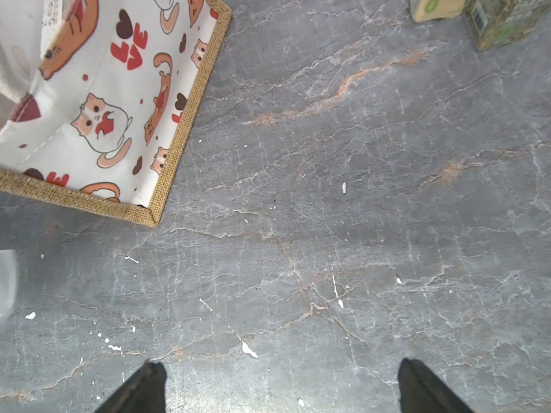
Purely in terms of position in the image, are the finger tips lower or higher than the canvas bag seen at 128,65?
lower
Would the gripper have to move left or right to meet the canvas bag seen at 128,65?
left
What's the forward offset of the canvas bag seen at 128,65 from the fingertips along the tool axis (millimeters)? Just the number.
155
